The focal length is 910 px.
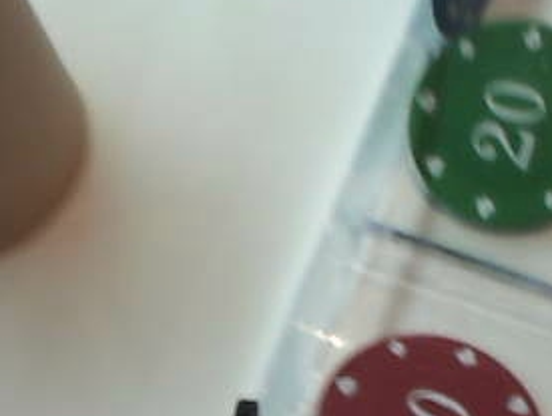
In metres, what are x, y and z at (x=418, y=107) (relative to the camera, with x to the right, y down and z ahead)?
(0.027, -0.019, 0.170)

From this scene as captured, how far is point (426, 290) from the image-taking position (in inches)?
6.74

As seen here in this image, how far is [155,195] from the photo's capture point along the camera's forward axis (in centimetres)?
18.8

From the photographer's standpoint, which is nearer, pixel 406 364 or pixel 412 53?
pixel 406 364

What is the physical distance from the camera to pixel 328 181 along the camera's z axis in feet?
0.600

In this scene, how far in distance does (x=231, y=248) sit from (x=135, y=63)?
0.049 metres

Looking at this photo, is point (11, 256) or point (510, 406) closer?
point (510, 406)

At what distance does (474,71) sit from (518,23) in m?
0.012

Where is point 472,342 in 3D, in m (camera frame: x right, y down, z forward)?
(0.036, 0.025, 0.166)

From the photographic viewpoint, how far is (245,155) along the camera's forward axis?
7.40 inches

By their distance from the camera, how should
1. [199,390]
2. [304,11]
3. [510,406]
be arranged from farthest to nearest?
1. [304,11]
2. [199,390]
3. [510,406]

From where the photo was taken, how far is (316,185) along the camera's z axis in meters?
0.183

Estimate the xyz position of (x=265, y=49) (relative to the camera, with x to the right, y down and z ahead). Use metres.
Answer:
(-0.002, -0.034, 0.196)

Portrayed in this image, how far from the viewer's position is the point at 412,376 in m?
0.155

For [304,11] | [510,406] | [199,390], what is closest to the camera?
[510,406]

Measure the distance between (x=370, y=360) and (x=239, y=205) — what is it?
0.045 metres

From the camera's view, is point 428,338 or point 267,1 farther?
point 267,1

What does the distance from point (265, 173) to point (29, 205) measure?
48 millimetres

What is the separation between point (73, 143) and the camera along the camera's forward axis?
0.193m

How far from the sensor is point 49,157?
18.5 centimetres

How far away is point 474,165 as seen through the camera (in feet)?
0.547

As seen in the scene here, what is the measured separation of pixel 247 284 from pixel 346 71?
1.96 inches

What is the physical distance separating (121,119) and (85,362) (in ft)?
0.169
